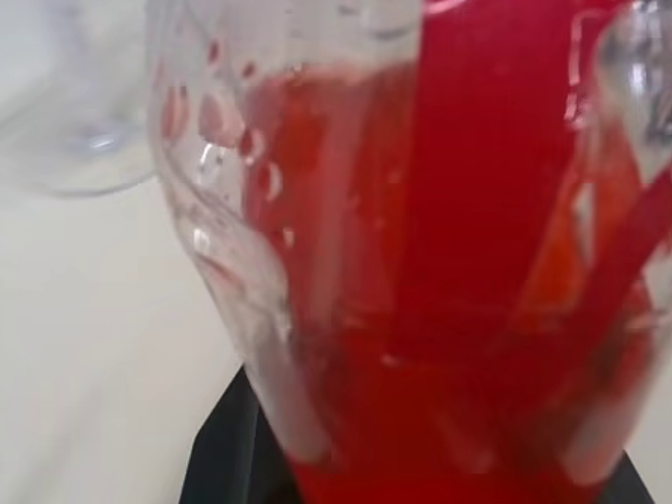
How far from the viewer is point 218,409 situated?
0.073 m

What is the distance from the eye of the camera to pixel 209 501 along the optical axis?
0.198 ft

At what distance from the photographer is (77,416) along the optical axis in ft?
0.563

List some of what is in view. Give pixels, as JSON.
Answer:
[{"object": "drink", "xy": [485, 348]}]

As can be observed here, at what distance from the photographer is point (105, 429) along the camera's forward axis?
168mm

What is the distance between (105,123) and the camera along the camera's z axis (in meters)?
0.277

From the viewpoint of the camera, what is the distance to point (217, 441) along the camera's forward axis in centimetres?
6.7
